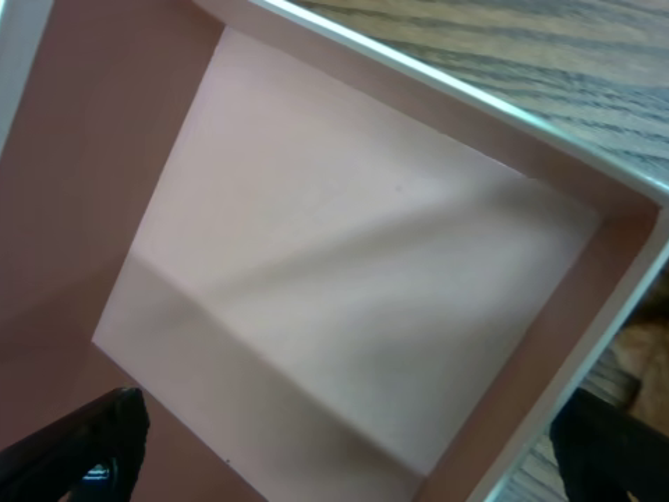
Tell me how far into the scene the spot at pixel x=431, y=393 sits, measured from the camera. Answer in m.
Looks like 0.186m.
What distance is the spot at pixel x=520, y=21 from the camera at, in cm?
It's roughly 16.9cm from the lens.
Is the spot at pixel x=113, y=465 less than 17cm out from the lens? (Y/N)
Y
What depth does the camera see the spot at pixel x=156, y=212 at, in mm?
238mm, roughly.
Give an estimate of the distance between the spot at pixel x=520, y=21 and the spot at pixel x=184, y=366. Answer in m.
They're about 0.218m apart.
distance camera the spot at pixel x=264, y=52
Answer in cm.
Roughly 21.0cm from the viewpoint.
